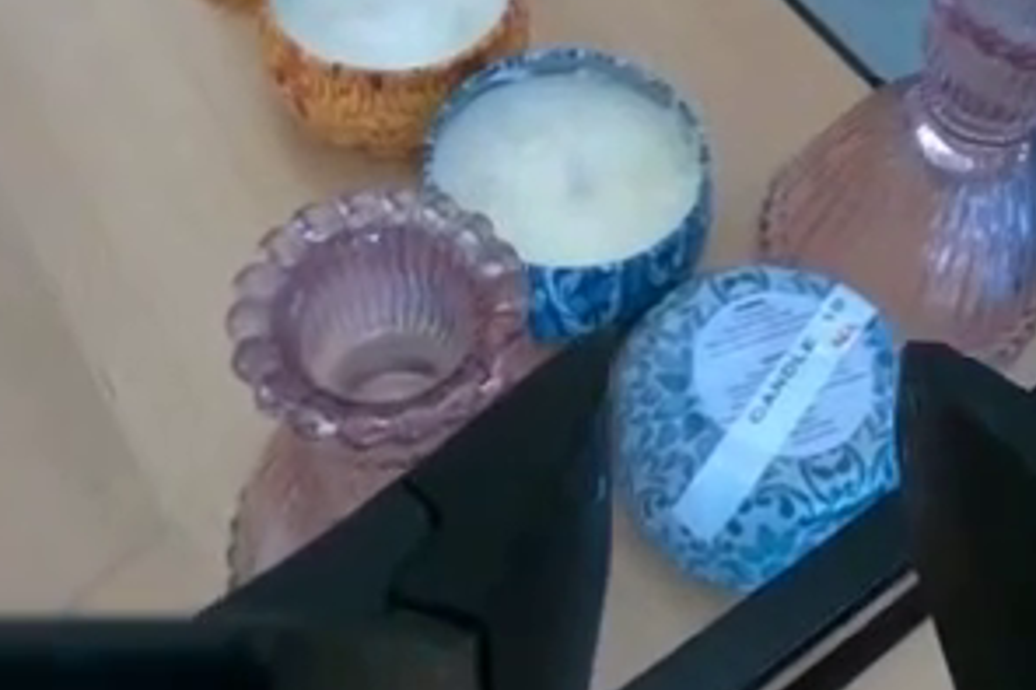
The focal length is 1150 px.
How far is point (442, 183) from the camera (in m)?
0.236
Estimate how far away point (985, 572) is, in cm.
8.6
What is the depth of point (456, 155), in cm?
23.6
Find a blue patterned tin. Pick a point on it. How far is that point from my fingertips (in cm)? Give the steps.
Where the fingertips would meet: at (778, 397), depth: about 10.9 cm
Blue patterned tin: at (757, 366), depth: about 21.1 cm
Forward = object depth - fingertip depth = 21.1 - 10.9 = 10.2 cm
Right of the fingertips: about 0.6 cm
Down from the fingertips: about 1.2 cm
Distance = sqrt(forward^2 + right^2 + down^2) = sqrt(10.2^2 + 0.6^2 + 1.2^2) = 10.3 cm
